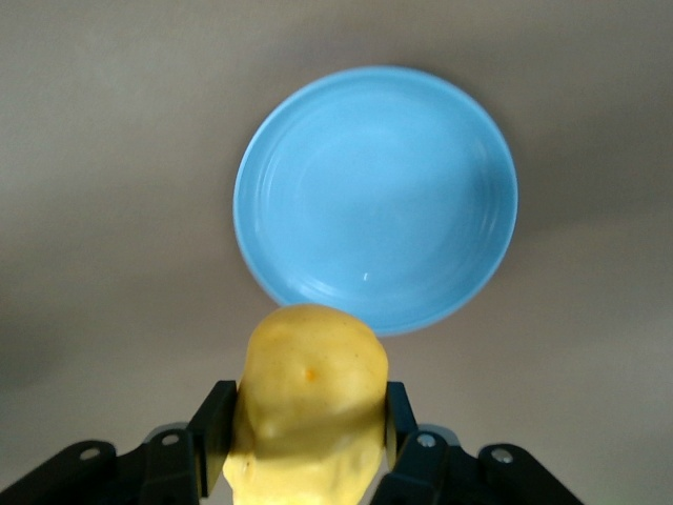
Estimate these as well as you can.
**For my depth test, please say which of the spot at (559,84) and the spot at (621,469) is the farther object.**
the spot at (621,469)

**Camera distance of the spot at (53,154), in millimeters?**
around 295 mm

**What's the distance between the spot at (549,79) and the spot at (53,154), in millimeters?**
around 351 mm

